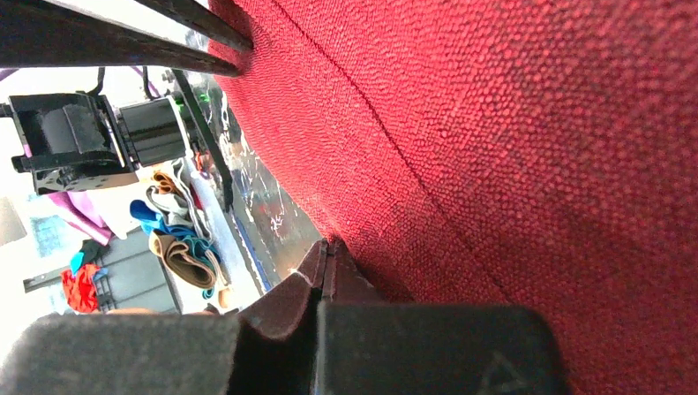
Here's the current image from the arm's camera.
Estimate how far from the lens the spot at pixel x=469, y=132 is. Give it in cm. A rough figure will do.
Approximately 7 centimeters
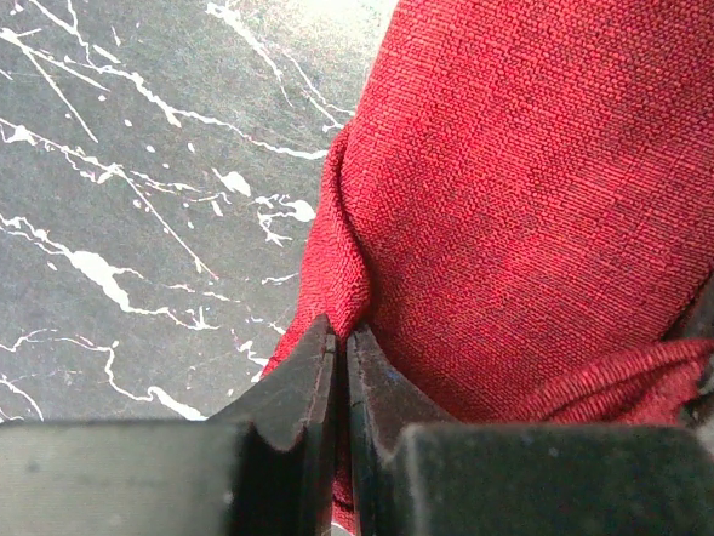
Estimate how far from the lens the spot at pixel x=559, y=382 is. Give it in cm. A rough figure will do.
Approximately 13 centimeters
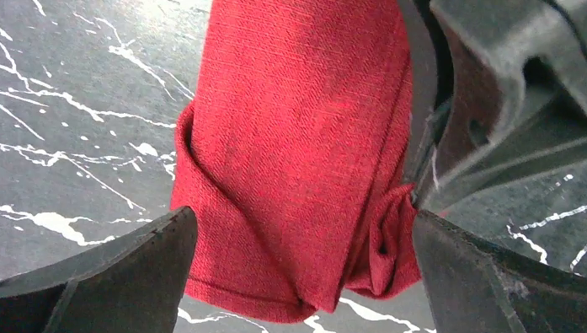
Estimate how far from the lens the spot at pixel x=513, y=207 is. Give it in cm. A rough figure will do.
Approximately 18 centimeters
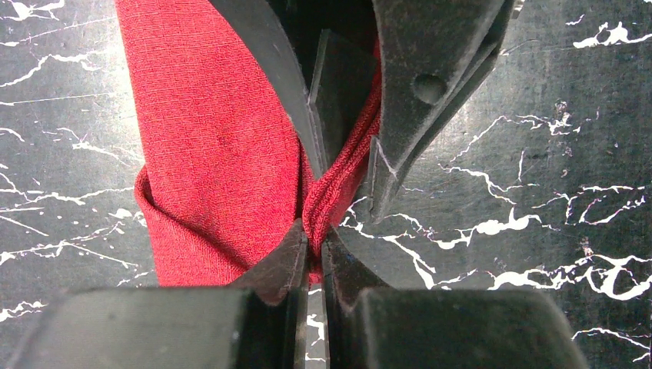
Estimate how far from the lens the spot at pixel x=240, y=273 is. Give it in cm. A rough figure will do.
Approximately 18 centimeters
